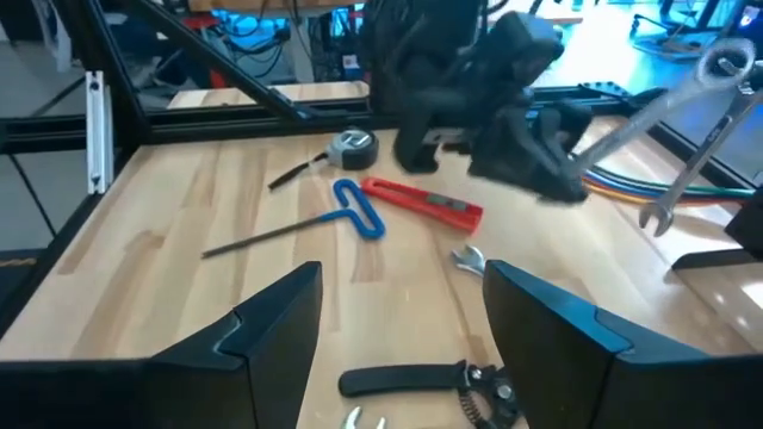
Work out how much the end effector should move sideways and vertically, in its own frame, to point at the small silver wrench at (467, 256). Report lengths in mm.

Right 75 millimetres; down 118 millimetres

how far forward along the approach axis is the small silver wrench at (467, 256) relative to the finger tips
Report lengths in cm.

24.1 centimetres

